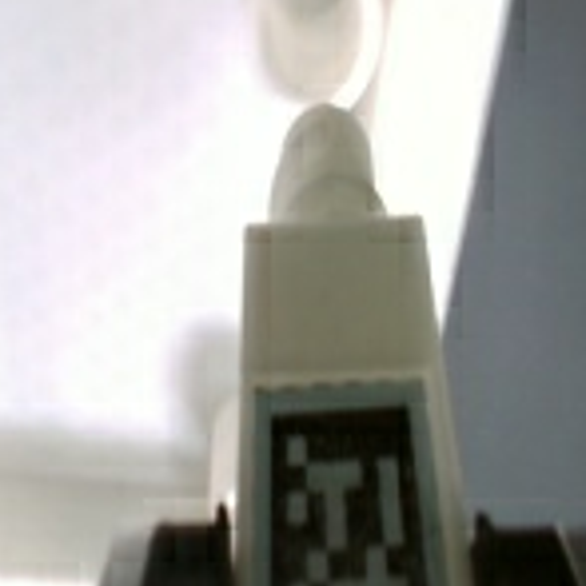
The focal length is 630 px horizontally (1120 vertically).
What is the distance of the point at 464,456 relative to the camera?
257 millimetres

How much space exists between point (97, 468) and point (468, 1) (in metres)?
0.166

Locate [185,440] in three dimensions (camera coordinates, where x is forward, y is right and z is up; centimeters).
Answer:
(24.1, -4.1, -3.1)

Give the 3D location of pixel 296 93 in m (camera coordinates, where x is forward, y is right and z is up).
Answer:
(0.179, 0.001, 0.032)

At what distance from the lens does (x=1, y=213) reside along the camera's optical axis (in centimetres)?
19.7

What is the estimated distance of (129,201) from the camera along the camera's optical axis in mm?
198

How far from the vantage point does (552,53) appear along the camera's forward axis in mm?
190

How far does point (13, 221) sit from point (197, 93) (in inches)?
2.49

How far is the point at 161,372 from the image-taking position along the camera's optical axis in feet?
0.744

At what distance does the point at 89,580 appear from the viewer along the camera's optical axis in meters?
0.229

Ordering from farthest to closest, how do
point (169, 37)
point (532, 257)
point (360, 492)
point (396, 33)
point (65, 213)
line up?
point (532, 257) > point (65, 213) > point (169, 37) > point (396, 33) > point (360, 492)

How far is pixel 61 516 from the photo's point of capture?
0.237 m

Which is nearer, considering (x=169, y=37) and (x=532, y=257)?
(x=169, y=37)

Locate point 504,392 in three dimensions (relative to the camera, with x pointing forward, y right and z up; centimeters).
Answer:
(24.5, 8.2, -2.2)

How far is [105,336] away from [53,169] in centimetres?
4.1

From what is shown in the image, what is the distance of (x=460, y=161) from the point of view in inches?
6.81

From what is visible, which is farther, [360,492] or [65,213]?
[65,213]

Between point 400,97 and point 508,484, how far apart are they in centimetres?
14.0

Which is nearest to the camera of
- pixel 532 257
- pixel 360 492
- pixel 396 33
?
pixel 360 492

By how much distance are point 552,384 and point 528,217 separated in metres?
0.052

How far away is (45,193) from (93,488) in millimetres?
75

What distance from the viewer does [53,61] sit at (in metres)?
0.178

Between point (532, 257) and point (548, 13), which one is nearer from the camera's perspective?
point (548, 13)
